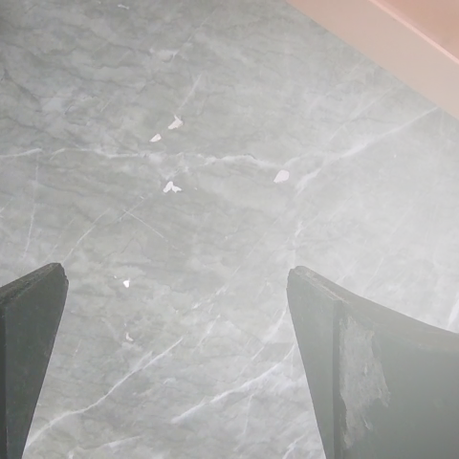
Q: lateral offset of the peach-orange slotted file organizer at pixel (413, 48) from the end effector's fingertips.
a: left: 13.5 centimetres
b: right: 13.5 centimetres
b: right: 13.5 centimetres
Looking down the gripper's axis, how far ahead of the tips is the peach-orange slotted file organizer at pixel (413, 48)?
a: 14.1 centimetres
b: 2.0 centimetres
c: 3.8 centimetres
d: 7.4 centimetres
a: 14.1 centimetres
